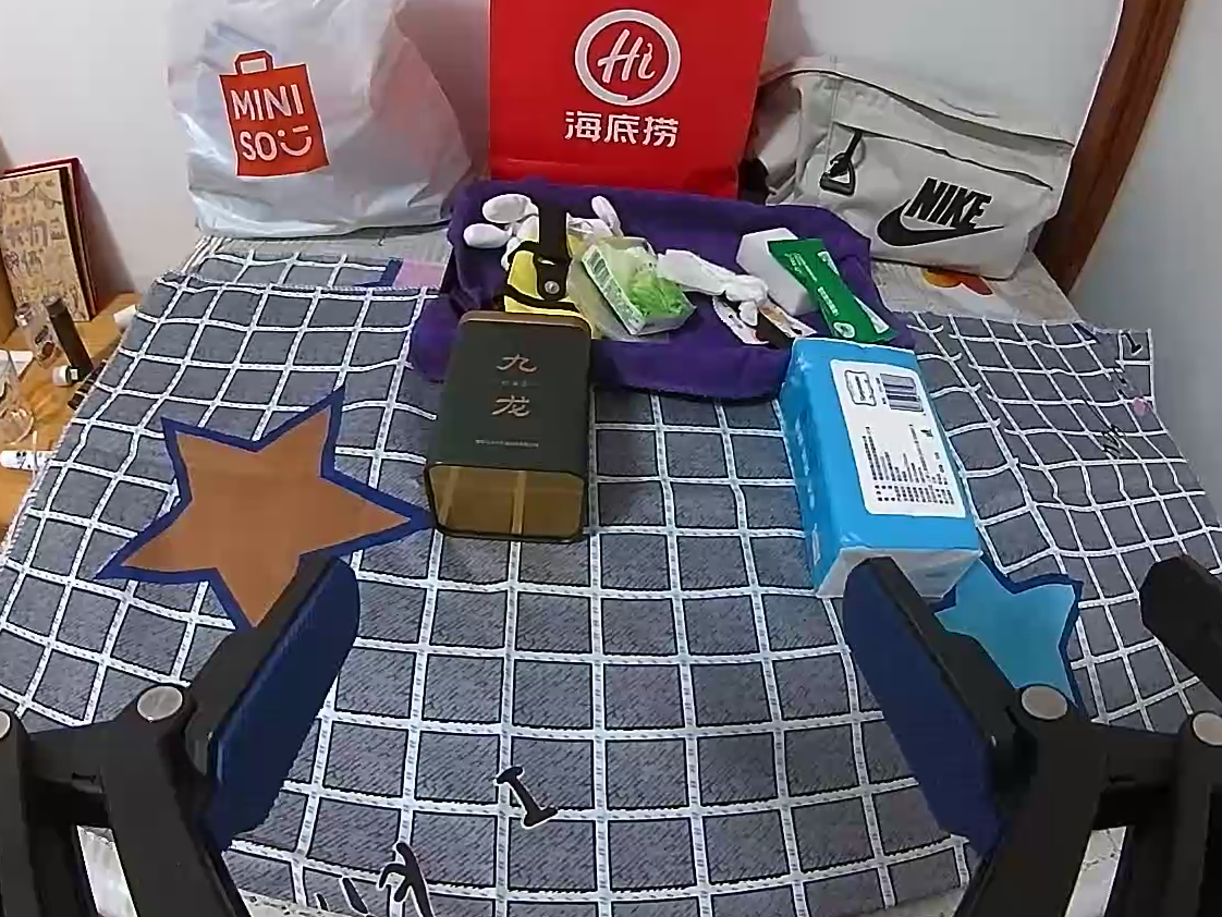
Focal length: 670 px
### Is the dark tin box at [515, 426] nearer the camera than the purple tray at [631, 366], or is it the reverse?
The dark tin box.

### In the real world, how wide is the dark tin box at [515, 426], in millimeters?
Approx. 76 millimeters.

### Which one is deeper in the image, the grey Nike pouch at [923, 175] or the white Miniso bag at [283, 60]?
The grey Nike pouch.

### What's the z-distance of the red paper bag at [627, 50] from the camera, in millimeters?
Approx. 498 millimeters.

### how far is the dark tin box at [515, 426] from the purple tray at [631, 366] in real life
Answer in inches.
Approx. 4.6 inches.

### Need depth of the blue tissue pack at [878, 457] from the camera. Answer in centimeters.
Approx. 34.5 centimeters.

